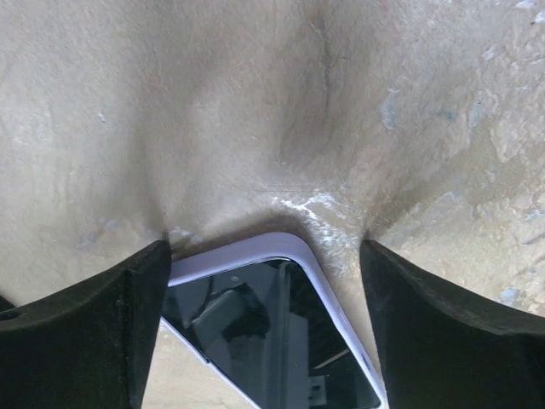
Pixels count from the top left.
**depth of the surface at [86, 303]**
About 8.3 centimetres.

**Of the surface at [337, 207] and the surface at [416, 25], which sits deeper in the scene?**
The surface at [337, 207].

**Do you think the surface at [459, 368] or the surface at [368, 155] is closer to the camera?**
The surface at [459, 368].

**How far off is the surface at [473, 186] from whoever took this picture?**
About 13.2 centimetres.

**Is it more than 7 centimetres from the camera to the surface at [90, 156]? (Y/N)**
Y.

